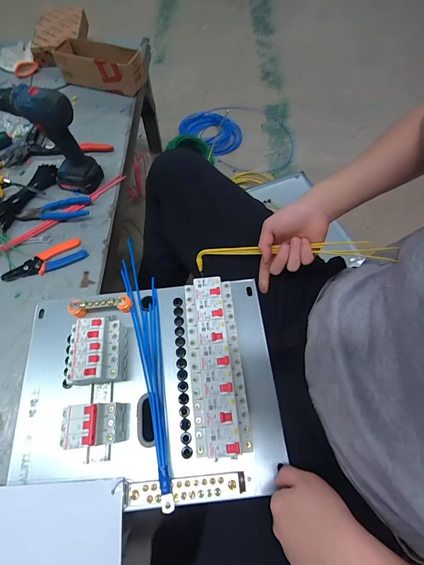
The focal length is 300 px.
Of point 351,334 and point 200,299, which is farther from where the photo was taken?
point 200,299

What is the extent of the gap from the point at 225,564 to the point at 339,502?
0.29 m

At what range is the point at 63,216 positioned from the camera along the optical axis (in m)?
0.64

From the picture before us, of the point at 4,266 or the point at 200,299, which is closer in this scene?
the point at 200,299

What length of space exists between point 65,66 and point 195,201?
61.9 centimetres

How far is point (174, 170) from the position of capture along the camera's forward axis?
595 mm

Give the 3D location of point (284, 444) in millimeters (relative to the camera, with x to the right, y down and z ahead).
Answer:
(108, 239, 460)

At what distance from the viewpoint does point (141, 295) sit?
0.55 metres

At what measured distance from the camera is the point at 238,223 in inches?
25.59

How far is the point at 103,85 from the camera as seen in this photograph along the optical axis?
841 mm

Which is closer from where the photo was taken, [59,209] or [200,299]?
[200,299]

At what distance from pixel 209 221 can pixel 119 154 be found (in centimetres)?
32.2

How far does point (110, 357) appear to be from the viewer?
18.18 inches

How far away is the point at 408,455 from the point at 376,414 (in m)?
0.04

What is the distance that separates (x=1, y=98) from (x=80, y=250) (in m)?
0.31

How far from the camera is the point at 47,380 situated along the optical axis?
499mm

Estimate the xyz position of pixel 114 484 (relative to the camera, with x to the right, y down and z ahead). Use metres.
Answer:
(-0.139, 0.284, 0.435)

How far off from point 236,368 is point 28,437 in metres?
0.34

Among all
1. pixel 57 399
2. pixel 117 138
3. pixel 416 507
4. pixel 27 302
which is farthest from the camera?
pixel 117 138

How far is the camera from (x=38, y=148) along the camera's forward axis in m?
0.73

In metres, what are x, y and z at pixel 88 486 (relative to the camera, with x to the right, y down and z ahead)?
(-0.177, 0.289, 0.438)

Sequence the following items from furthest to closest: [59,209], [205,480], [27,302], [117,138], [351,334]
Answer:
1. [117,138]
2. [59,209]
3. [27,302]
4. [205,480]
5. [351,334]

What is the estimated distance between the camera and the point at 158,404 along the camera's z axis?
47.6cm
